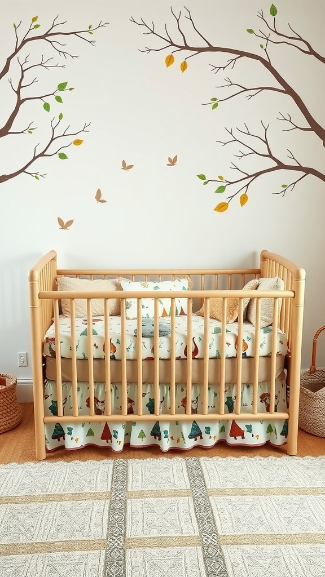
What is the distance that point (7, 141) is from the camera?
289 cm

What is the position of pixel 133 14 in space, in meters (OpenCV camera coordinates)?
(-0.16, -1.50, 2.82)

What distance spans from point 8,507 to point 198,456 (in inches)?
34.4

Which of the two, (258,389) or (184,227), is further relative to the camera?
(184,227)

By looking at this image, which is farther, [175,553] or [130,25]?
[130,25]

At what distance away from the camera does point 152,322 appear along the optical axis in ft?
8.27

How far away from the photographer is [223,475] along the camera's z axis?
7.25ft

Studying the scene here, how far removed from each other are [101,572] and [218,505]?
0.54 meters

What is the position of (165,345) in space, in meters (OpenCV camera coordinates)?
(0.01, 0.26, 2.40)

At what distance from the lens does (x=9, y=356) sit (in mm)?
3090

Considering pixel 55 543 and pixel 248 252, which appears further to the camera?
pixel 248 252

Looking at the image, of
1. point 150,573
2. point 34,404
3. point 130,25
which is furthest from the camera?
point 130,25

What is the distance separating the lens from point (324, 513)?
1.95 m

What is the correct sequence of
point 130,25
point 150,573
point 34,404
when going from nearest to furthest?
point 150,573 < point 34,404 < point 130,25

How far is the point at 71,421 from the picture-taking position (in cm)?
238

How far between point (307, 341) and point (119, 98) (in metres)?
1.81

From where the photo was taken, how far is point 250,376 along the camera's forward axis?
2.43m

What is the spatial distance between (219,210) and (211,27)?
3.29 ft

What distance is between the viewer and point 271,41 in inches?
113

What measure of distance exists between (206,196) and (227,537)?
1856 mm

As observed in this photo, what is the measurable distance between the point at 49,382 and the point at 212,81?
186 cm

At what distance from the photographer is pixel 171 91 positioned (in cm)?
289

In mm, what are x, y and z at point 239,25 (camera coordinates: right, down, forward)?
(426, -1457, 2850)
